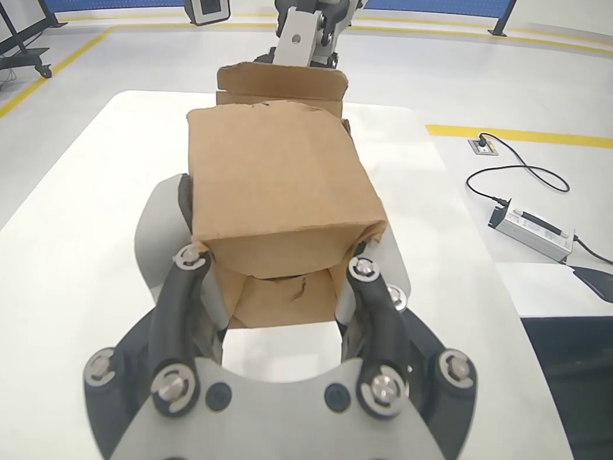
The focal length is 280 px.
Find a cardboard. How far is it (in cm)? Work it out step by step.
Pixel: (287, 201)
Edges: (193, 218), (380, 202)
Size in pixels = sqrt((380 - 193)^2 + (218 - 202)^2) = 188 px
Real size ≈ 6.7 cm
Distance = focal length * real size / size in pixels = 280 * 6.7 / 188 = 10.0 cm
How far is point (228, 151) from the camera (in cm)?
11.7
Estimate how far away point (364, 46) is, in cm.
236.6
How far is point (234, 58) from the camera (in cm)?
213.0
